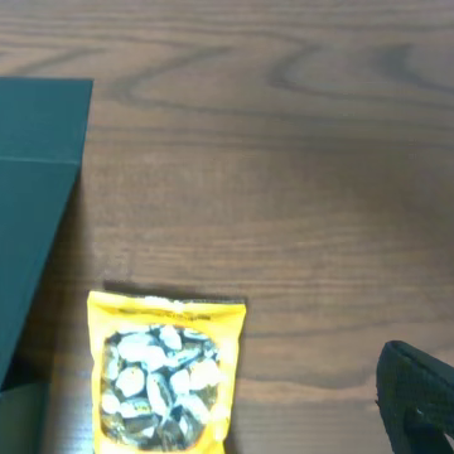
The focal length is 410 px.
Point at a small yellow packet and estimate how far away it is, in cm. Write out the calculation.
Location: (165, 341)
Opposite edges: (92, 372), (235, 372)
Span in the image = 235 − 92 = 143 px
Real span ≈ 9.5 cm
Depth = focal length × real span ÷ span in the image = 410 × 9.5 ÷ 143 = 27.2 cm
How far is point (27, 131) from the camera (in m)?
0.343
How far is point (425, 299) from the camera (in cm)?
29.3
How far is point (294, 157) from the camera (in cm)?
32.4
